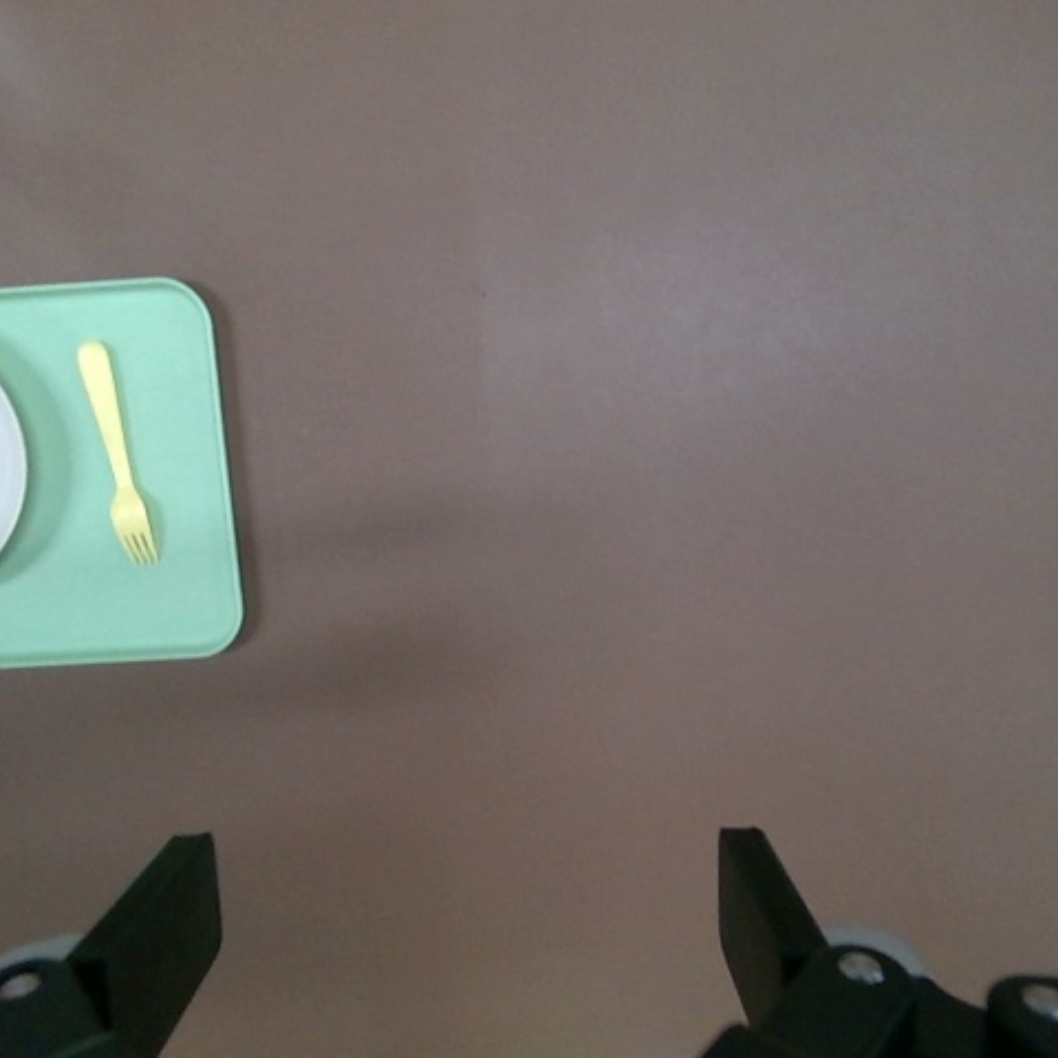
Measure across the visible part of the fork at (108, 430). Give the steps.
Actual size: about 15.7 cm
Edge pixels: (86, 342), (141, 563)
Size in the image = sqrt((141 - 86)^2 + (563 - 342)^2) = 228 px
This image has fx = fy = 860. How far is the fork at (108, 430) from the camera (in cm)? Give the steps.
Depth = focal length * actual size / size in the image = 860 * 15.7 / 228 = 59.2 cm
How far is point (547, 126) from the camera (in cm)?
56.2
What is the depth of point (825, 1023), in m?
0.093
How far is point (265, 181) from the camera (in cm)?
57.1
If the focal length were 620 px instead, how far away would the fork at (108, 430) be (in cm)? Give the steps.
Depth = focal length * actual size / size in the image = 620 * 15.7 / 228 = 42.7 cm
